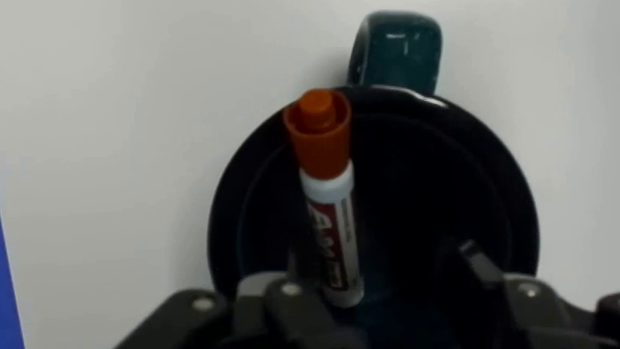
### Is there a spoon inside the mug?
No, there is not.

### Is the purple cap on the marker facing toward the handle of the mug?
The cap on the marker is orange-red rather than purple.

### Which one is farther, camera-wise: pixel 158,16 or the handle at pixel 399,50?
pixel 158,16

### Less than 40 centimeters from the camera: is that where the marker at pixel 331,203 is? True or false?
true

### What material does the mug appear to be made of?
The mug appears to be made of glazed ceramic.

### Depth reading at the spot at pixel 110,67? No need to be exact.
27 centimeters

